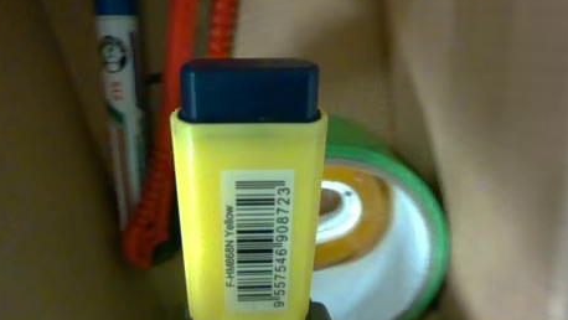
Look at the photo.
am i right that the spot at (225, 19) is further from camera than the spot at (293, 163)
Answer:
Yes
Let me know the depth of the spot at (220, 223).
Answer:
Depth: 70 millimetres.
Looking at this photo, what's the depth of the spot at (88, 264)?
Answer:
144 millimetres, roughly.
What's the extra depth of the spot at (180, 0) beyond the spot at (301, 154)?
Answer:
My estimate is 85 millimetres.
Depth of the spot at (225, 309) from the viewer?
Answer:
The camera is 77 millimetres from the spot at (225, 309).
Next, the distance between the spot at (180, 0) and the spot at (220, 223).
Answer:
Roughly 113 millimetres in a straight line.
